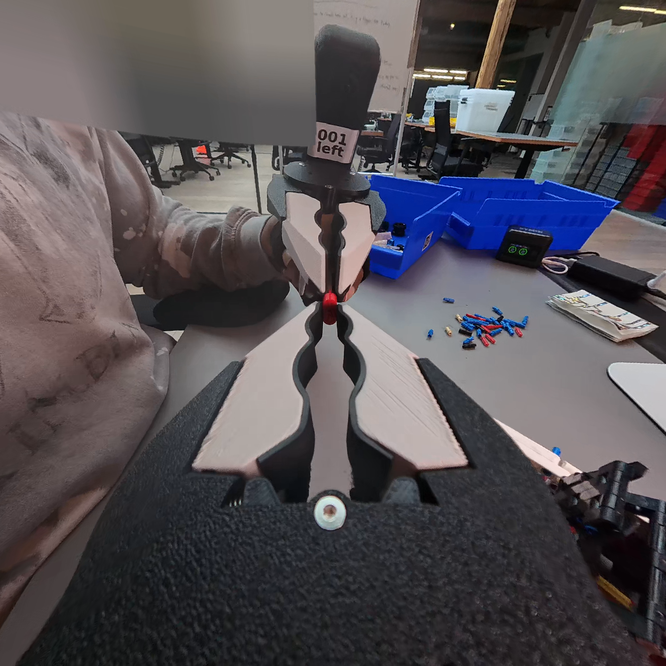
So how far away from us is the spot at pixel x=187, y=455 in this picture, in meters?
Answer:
0.065 m.
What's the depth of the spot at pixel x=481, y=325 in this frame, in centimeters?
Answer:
37.1 cm.
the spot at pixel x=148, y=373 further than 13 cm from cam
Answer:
Yep.
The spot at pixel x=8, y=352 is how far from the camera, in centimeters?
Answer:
15.7 cm.
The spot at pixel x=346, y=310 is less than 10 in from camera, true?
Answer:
Yep.
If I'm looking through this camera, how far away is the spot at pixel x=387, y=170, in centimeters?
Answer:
498.8 cm.
